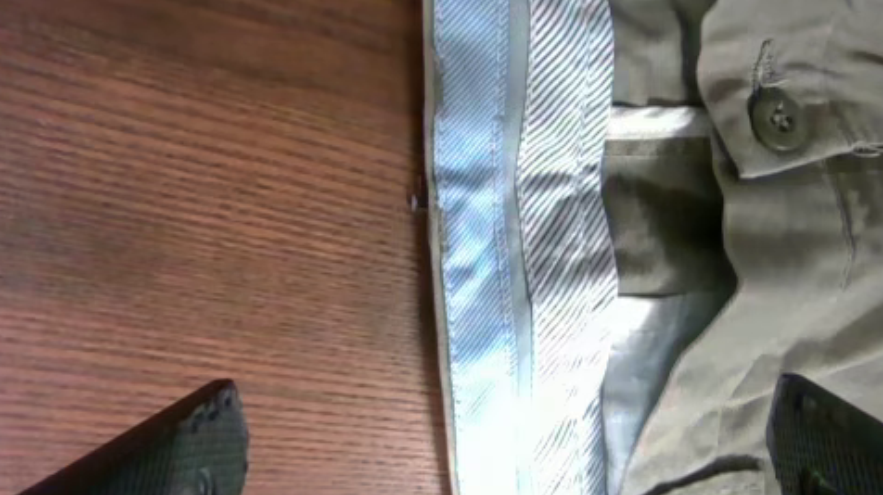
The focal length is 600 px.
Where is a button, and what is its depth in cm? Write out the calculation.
Pixel: (776, 114)
Opposite edges: (780, 89), (780, 151)
Span in pixels = 151 - 89 = 62 px
True span: about 1.6 cm
Depth = focal length * true span / span in pixels = 600 * 1.6 / 62 = 15.5 cm
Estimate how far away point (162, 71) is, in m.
0.107
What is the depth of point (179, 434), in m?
0.077
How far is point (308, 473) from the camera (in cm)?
13.1
